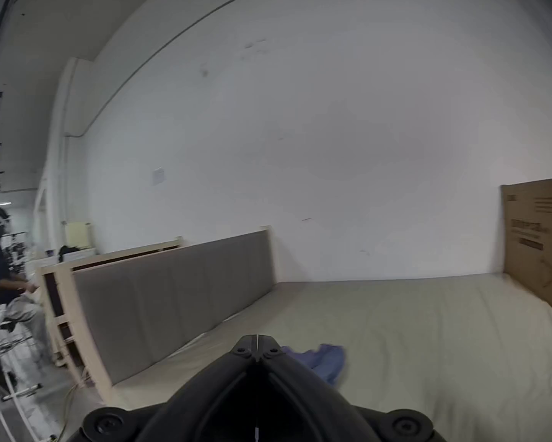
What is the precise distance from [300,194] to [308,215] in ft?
0.47

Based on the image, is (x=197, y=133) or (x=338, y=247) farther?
(x=197, y=133)

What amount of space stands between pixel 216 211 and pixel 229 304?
0.86 m

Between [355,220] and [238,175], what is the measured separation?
2.800ft

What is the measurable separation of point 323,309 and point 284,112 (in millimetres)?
1216

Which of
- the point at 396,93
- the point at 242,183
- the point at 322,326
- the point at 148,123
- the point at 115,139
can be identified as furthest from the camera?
the point at 115,139

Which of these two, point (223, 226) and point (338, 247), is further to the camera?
point (223, 226)

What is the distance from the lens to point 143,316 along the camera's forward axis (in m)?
0.54

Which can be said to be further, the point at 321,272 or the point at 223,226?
the point at 223,226

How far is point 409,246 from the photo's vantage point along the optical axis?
1.09 meters

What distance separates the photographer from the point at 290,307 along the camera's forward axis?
3.124 feet

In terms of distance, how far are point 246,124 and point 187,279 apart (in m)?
1.18

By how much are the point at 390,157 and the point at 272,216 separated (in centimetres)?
82.1

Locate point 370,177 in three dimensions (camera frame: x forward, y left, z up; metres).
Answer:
(1.173, -0.541, 0.255)

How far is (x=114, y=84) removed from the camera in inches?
84.38

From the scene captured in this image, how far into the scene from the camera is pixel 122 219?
7.369 ft

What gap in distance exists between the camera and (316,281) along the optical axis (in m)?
1.31

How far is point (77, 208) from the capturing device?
3000 millimetres

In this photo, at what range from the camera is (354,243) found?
123.0 cm

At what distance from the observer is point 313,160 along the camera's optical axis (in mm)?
1300

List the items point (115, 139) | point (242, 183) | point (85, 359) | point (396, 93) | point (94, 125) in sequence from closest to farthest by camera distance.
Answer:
point (85, 359) → point (396, 93) → point (242, 183) → point (115, 139) → point (94, 125)

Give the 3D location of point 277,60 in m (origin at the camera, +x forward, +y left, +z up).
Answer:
(1.337, -0.037, 1.190)

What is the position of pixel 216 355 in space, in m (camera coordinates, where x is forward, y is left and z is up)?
(0.593, 0.189, -0.433)
